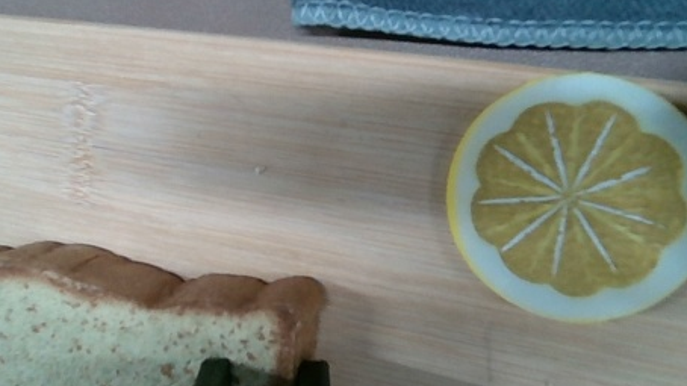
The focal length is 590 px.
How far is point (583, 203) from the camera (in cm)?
13.4
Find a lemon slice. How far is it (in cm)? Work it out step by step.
Position in the image: (584, 194)
Edges: (584, 74), (584, 320)
Size in the image = 320 - 74 = 246 px
Physical size ≈ 5.8 cm
Distance = focal length * physical size / size in the image = 590 * 5.8 / 246 = 13.9 cm
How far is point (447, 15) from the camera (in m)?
0.144
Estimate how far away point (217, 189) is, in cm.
16.5
